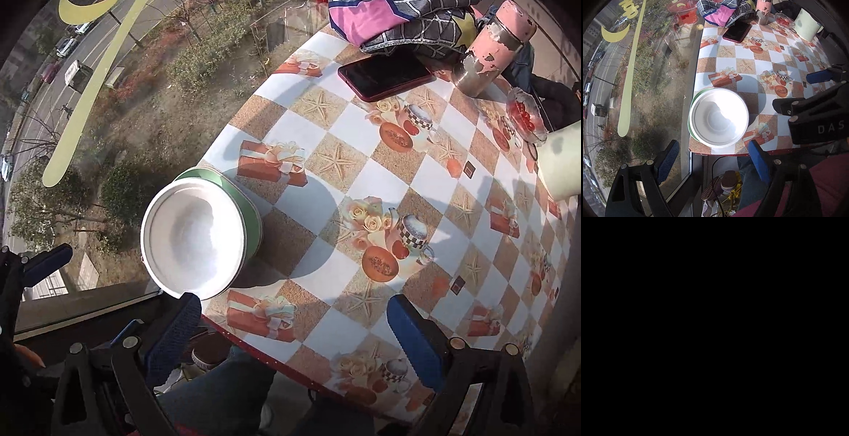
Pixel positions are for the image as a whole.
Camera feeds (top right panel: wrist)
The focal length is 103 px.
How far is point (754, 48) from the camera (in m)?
0.28
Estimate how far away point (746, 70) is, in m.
0.27
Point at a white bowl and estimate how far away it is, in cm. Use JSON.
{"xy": [719, 118], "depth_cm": 25.0}
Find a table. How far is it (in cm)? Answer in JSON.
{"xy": [779, 55], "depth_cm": 26.4}
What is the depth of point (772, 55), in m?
0.27
